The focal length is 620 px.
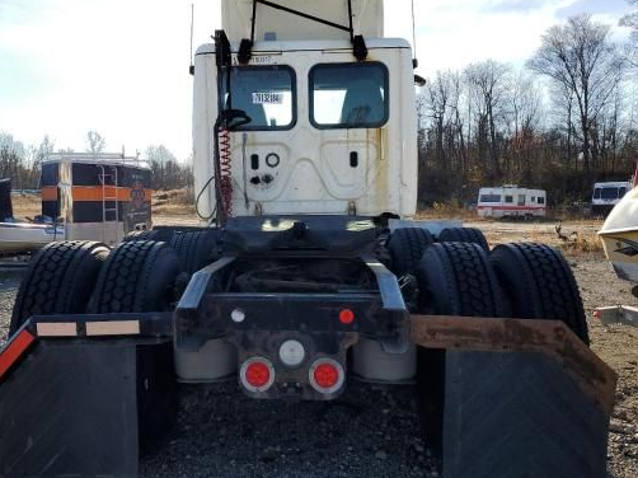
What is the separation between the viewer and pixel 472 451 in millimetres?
2710

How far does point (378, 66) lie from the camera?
5.08 metres

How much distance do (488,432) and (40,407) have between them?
6.60 feet

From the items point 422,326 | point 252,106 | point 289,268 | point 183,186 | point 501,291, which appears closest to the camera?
point 422,326

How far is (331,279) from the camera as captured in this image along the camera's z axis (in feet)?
13.2

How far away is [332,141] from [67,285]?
8.30ft

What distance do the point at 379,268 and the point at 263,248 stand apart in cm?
77

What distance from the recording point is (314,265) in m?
4.05

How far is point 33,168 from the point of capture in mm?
57863

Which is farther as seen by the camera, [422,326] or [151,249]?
[151,249]

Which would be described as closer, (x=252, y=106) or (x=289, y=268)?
(x=289, y=268)

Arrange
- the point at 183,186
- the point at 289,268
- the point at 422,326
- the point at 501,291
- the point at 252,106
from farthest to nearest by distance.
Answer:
the point at 183,186 > the point at 252,106 > the point at 289,268 > the point at 501,291 > the point at 422,326

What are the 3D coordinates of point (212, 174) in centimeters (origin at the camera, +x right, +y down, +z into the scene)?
(-87, -53, 507)

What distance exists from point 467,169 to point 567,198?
38.8 ft

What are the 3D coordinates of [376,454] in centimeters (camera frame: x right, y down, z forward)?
(32, 121, 347)

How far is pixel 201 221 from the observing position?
5429mm

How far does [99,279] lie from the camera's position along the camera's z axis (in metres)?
3.23

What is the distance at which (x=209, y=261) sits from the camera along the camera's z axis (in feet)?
14.4

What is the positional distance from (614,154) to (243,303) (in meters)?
58.5

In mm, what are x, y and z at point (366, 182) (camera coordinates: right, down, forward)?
(390, -464, 5103)

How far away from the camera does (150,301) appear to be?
10.5 ft

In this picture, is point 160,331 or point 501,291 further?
point 501,291

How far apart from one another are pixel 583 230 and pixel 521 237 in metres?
3.58
